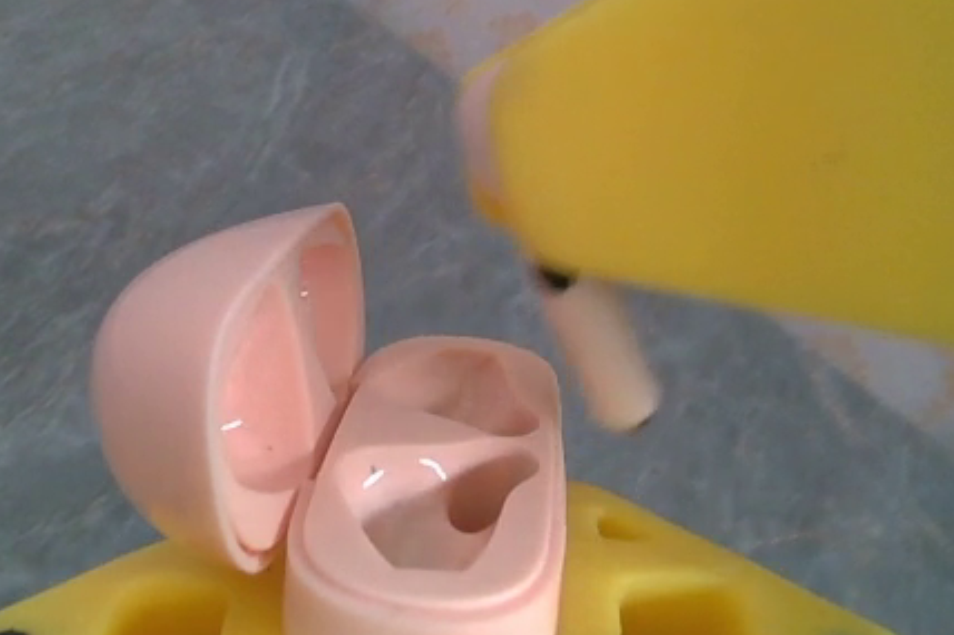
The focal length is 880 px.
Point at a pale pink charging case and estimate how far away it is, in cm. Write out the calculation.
Position in the image: (406, 469)
Endpoints: (117, 476), (562, 476)
Apparent size = 562 - 117 = 445 px
True size ~ 3.6 cm
Distance from the camera = focal length * true size / apparent size = 880 * 3.6 / 445 = 7.1 cm
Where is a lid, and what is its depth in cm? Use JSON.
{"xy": [228, 353], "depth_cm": 6.0}
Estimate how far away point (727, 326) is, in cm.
59.7
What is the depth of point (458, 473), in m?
0.075
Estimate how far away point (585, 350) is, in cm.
7.3
